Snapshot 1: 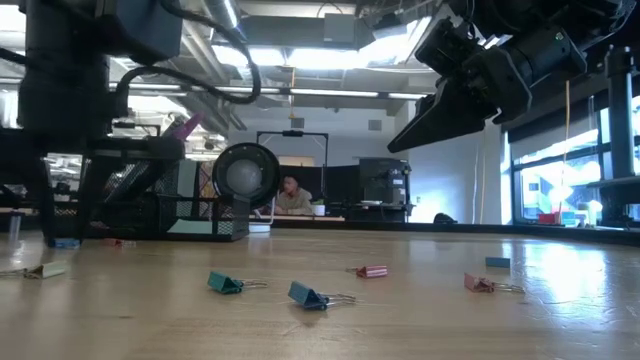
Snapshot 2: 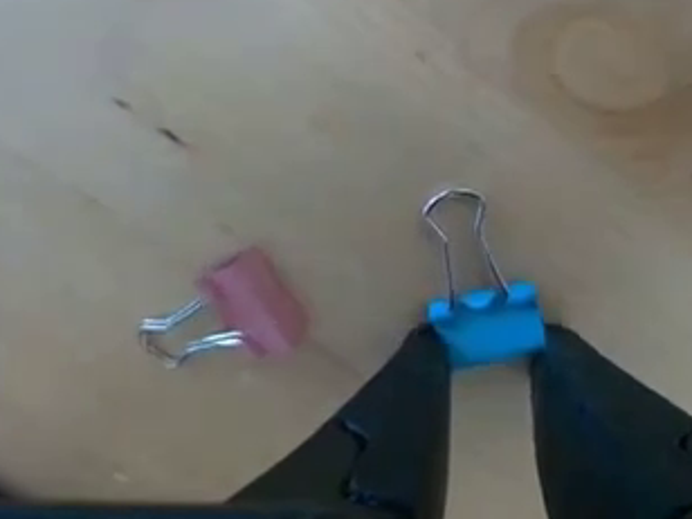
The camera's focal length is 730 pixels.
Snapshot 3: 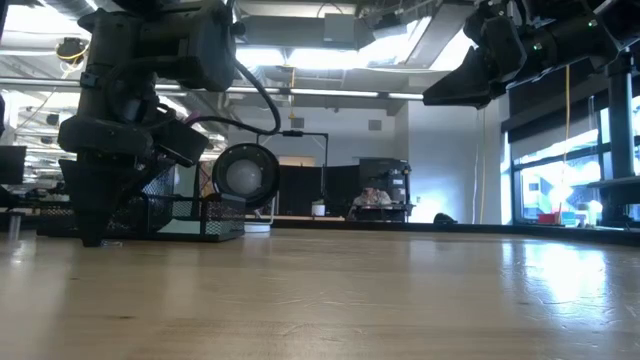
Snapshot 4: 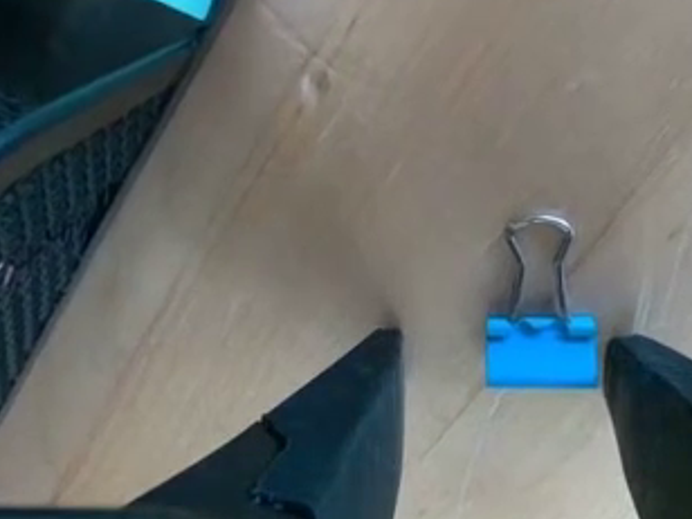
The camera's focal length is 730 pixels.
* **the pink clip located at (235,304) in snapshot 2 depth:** 110 mm
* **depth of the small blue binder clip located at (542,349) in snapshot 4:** 104 mm
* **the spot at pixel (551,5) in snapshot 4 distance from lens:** 86 mm
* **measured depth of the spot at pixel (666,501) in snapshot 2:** 58 mm
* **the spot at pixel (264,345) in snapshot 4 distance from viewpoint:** 113 mm
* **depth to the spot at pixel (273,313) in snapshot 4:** 110 mm
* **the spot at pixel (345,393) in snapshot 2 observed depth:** 114 mm
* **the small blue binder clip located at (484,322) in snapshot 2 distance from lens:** 100 mm
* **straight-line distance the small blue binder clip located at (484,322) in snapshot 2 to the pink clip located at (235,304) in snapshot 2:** 37 mm
